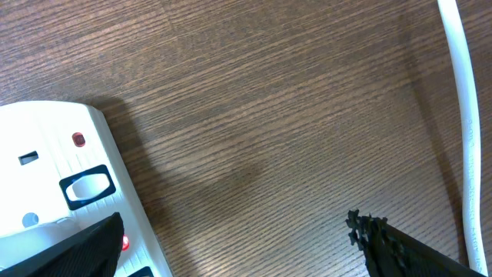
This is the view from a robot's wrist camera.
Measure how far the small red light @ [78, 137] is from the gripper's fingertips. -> around 3.6 inches
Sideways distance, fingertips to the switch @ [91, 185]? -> left by 2.9 inches
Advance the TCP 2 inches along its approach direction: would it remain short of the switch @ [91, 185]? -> no
